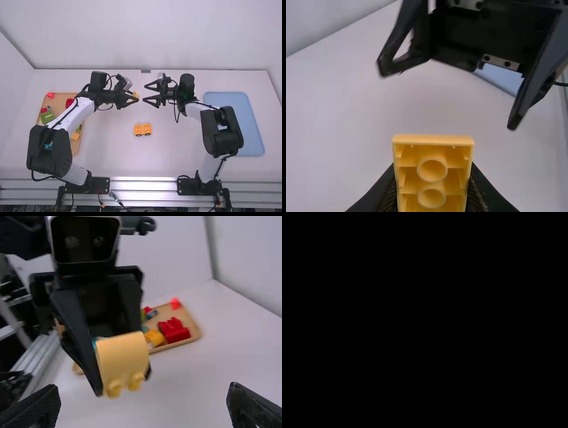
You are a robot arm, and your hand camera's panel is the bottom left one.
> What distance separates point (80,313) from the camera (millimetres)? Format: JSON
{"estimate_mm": 141}
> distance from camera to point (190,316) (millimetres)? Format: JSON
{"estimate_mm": 589}
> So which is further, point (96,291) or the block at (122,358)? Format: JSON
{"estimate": "point (96,291)"}
